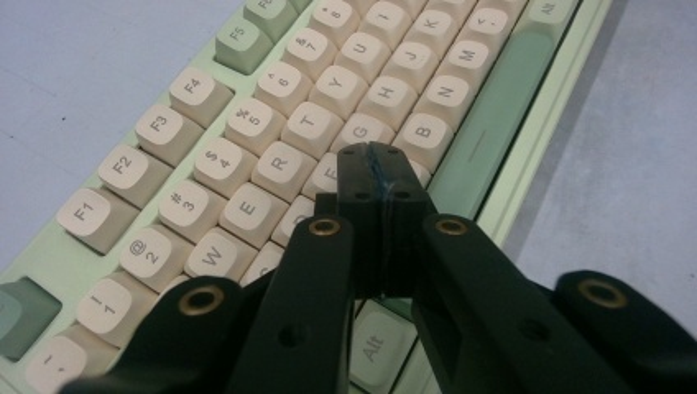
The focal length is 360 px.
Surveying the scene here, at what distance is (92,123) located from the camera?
18.4 centimetres

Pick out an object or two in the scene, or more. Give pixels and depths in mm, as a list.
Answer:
- green space bar (485, 135): 120 mm

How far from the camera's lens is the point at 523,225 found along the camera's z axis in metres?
0.13

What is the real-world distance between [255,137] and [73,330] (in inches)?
3.19

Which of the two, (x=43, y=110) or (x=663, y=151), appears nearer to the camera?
(x=663, y=151)

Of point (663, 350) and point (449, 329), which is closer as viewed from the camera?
point (663, 350)

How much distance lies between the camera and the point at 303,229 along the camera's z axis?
78 millimetres

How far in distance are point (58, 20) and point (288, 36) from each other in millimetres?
180

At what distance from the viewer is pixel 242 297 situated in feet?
0.21

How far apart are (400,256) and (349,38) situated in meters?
0.10

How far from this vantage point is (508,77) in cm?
12.8

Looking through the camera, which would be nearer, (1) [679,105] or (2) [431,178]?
(2) [431,178]

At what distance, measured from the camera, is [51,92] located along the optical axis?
0.20 metres

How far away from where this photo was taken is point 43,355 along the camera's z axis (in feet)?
0.33

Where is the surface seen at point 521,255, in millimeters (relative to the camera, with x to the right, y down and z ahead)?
(63, 21, 130)

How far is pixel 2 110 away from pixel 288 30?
174 mm

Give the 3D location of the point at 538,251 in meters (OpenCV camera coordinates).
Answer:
(0.069, 0.020, 0.130)

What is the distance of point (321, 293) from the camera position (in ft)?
0.20
